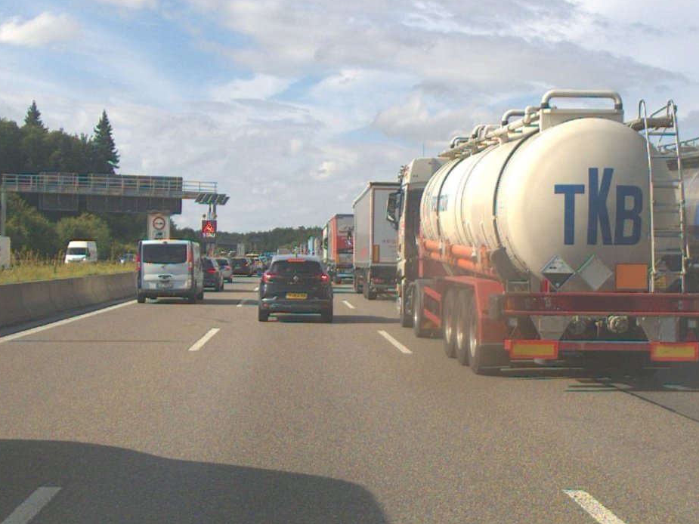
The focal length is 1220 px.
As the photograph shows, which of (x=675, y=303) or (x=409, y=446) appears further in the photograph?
(x=675, y=303)

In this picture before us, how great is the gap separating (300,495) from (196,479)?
2.95 feet

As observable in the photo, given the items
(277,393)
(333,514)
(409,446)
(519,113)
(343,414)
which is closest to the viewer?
(333,514)

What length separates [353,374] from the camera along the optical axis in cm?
1616

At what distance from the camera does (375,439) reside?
10.4 meters

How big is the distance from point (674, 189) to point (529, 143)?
1981 mm

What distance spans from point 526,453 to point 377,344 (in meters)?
11.9

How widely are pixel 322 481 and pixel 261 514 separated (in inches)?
46.6

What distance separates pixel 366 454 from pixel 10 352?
36.1 ft

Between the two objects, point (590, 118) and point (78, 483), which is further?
point (590, 118)

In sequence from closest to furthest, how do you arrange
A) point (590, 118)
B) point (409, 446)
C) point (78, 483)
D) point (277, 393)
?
1. point (78, 483)
2. point (409, 446)
3. point (277, 393)
4. point (590, 118)

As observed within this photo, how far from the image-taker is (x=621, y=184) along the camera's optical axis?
14.6 m

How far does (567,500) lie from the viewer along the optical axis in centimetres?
792

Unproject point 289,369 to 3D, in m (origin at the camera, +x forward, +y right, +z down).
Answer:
(16.66, -0.82, 1.40)

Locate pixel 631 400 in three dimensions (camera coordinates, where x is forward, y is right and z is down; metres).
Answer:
(14.15, 3.25, 1.52)

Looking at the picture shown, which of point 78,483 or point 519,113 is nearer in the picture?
point 78,483

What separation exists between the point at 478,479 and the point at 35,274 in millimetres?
27419

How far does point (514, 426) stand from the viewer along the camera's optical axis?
36.9 feet

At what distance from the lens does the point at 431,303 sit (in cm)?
2257

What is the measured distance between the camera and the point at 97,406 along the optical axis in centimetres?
1251

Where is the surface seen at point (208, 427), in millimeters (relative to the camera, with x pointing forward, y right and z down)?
(10962, -1264, 1426)

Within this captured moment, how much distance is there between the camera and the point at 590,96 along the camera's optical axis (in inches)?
612

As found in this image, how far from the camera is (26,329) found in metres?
25.2
